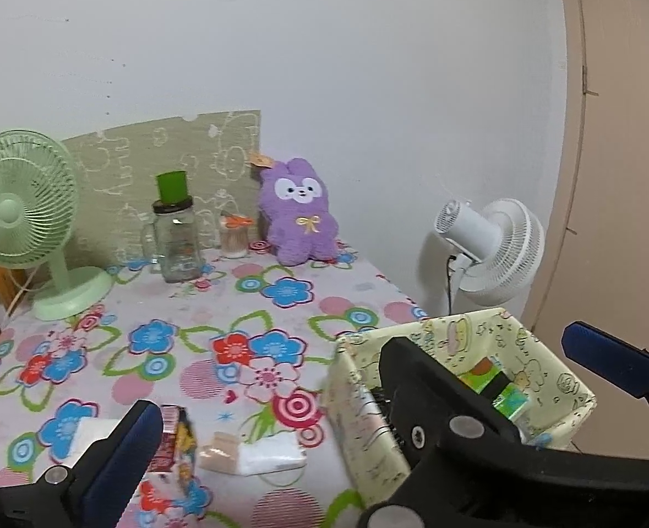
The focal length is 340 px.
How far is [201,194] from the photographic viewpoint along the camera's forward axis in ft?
2.148

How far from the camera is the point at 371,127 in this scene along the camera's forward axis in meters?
0.739

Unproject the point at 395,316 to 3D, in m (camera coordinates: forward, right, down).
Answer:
(0.486, 0.104, 0.075)

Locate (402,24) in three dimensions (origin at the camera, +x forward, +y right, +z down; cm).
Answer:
(65.2, 19.5, -58.1)

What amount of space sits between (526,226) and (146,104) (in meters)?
0.847

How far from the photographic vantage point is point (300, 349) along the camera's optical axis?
41.0 cm

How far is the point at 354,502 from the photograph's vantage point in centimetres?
22.9

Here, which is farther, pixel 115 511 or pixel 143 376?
pixel 143 376

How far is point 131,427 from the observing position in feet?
0.267

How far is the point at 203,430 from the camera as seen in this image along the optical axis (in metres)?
0.289

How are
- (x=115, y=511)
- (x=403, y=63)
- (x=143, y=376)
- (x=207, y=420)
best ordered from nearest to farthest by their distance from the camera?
(x=115, y=511)
(x=207, y=420)
(x=143, y=376)
(x=403, y=63)

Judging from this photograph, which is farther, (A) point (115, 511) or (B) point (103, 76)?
(B) point (103, 76)

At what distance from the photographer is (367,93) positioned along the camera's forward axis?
70.1 centimetres

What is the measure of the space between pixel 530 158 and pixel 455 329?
98.4cm

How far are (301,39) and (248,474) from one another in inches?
29.17

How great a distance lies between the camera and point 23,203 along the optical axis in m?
0.321

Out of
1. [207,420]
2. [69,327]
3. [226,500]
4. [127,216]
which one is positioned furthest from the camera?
[127,216]

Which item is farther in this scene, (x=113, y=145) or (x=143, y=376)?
(x=113, y=145)

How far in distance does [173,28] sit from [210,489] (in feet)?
2.382

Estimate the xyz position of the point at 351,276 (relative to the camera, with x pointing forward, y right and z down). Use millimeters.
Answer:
(594, 47, 21)

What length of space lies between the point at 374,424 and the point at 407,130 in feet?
2.431

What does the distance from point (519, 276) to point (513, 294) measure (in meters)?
0.053

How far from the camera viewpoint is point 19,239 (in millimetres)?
336
